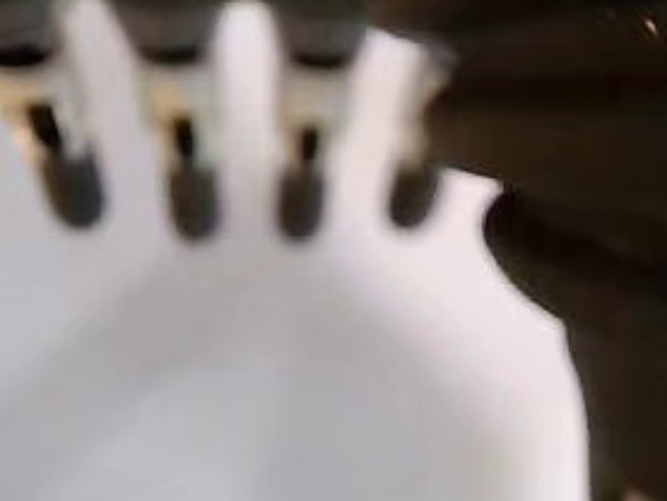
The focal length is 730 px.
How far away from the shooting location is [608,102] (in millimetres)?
82

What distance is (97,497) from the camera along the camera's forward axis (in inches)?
18.86

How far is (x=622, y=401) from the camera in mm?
95

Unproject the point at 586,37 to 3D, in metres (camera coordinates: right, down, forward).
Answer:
(0.024, -0.020, 0.079)

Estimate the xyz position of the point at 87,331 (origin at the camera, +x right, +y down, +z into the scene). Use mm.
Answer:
(-177, 57, 499)

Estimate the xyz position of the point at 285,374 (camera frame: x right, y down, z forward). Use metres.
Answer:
(-0.036, 0.094, 0.540)

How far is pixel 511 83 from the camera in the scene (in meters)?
0.089

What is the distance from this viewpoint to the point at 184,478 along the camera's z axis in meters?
0.502

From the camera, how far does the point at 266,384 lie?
53.4 centimetres

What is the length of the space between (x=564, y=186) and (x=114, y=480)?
46.6 cm

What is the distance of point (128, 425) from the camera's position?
0.496 meters

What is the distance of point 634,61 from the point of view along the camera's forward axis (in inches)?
3.09

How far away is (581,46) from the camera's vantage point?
0.080 meters
